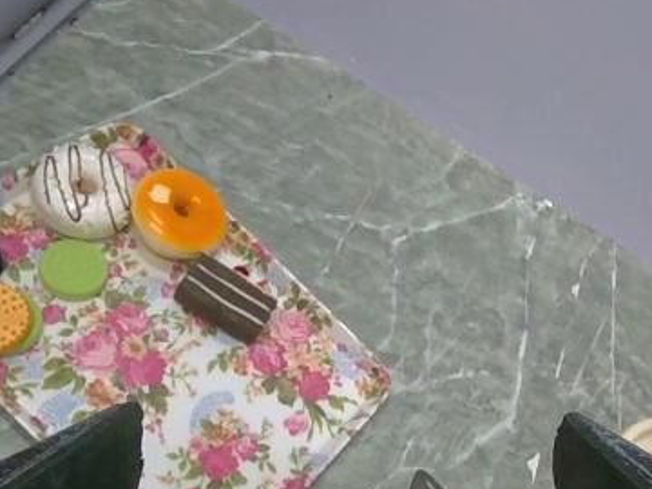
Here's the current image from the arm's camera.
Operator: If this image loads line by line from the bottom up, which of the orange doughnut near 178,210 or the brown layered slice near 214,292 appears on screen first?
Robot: the brown layered slice
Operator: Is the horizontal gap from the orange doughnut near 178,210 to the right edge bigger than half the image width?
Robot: yes
